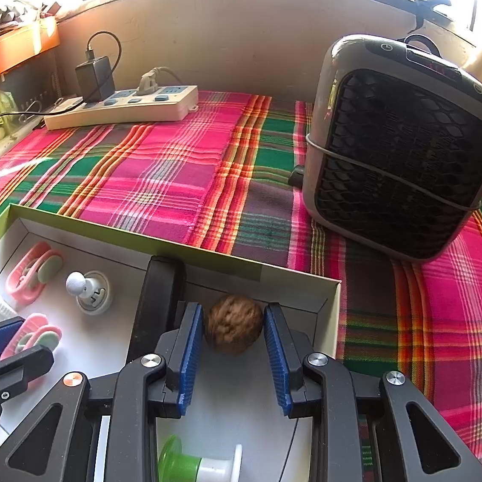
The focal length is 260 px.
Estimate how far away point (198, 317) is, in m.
0.107
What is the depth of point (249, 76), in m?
0.367
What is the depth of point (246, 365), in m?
0.121
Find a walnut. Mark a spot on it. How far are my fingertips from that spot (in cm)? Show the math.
Where the fingertips would meet: pixel (233, 316), depth ≈ 12.9 cm
Walnut: pixel (233, 324), depth ≈ 10.8 cm
Forward = object depth - fingertip depth = 10.8 - 12.9 = -2.1 cm
Right of the fingertips ≈ 0.0 cm
Down from the fingertips ≈ -0.2 cm
Total distance = sqrt(forward^2 + right^2 + down^2) = sqrt((-2.1)^2 + 0.0^2 + (-0.2)^2) = 2.1 cm
